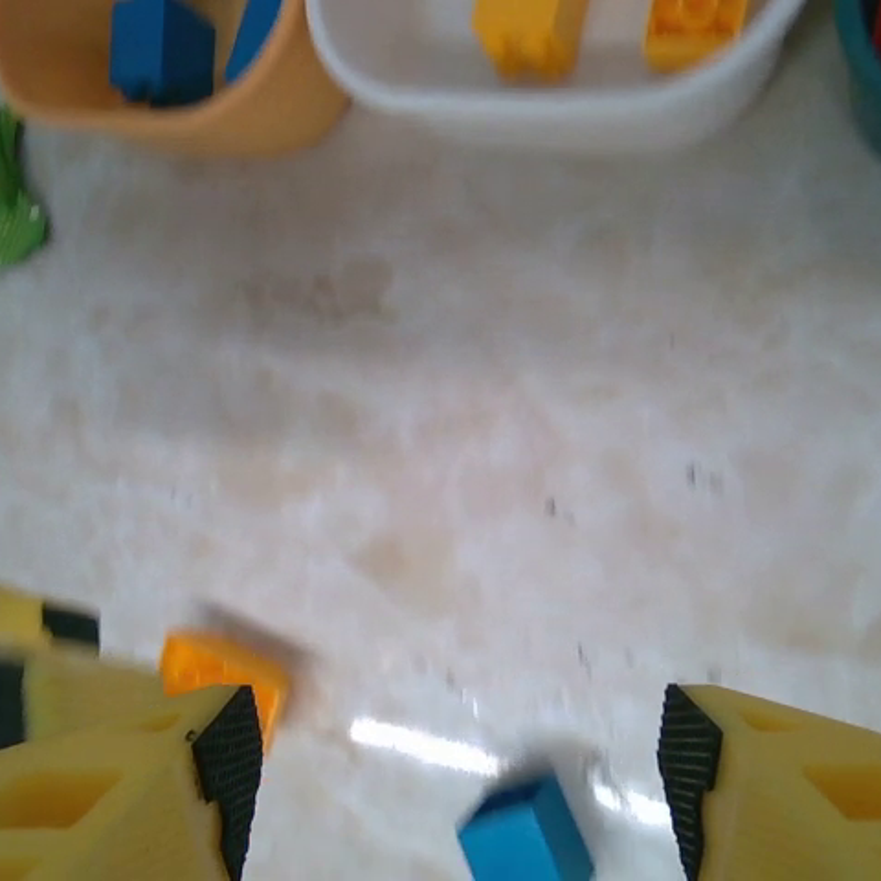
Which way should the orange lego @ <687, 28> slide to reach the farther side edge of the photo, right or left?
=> left
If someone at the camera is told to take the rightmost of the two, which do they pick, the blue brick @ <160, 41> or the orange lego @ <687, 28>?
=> the orange lego
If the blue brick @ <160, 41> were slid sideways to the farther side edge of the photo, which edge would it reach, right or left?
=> right
